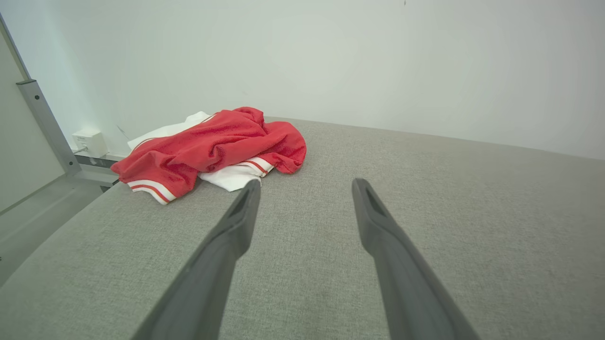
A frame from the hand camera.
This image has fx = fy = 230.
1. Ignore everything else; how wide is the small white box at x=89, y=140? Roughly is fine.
I'd put it at 94 millimeters.
